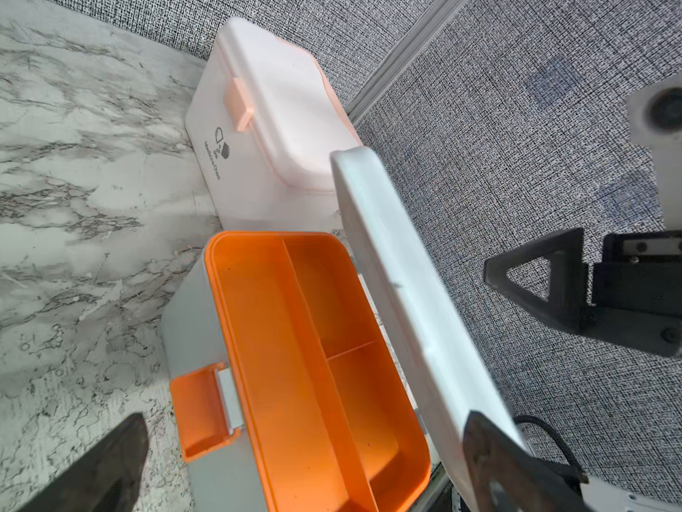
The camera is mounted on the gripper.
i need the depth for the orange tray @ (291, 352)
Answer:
The orange tray @ (291, 352) sits about 24.4 centimeters away.
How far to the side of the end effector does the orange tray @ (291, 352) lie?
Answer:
0.5 centimeters left to line up with the orange tray @ (291, 352).
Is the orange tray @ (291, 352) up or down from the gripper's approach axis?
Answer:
For pointing at the orange tray @ (291, 352), the required vertical shift in the gripper's frame is down.
